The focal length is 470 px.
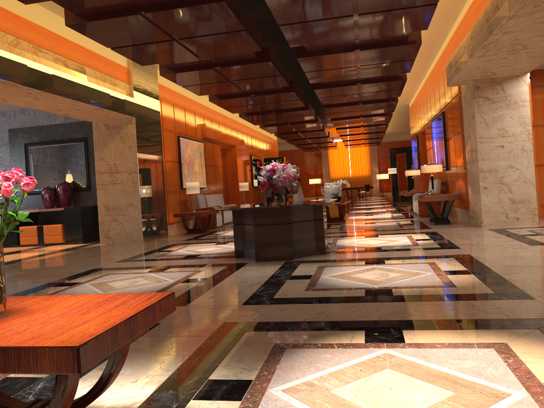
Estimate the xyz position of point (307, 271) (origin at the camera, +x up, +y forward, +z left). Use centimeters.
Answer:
(-98, 536, -41)

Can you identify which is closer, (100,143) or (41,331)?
(41,331)

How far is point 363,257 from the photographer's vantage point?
241 inches

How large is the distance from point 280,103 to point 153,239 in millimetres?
4980

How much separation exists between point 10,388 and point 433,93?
1260 cm

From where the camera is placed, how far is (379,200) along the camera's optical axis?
81.7ft

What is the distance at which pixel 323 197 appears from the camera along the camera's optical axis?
111 feet

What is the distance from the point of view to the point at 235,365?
261 cm

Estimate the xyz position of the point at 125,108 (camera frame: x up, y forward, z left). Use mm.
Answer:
(1624, 9921, 3085)

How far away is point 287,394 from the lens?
86.3 inches

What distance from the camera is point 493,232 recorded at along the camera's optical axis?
783 cm

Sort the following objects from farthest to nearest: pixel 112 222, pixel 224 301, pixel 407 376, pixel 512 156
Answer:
pixel 112 222 → pixel 512 156 → pixel 224 301 → pixel 407 376

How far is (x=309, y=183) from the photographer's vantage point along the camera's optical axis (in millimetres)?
33114

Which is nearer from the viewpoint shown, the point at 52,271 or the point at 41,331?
the point at 41,331

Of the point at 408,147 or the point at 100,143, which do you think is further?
the point at 408,147

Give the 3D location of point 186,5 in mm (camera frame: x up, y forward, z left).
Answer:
(2228, 5823, 1061)

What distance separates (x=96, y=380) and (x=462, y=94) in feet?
29.6

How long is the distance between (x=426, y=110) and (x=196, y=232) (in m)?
8.04

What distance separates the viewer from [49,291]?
17.1ft

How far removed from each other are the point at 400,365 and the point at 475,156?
24.0 feet

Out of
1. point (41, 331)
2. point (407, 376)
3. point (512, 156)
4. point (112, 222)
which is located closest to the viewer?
point (41, 331)

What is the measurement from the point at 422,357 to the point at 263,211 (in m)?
3.96

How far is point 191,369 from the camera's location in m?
2.60
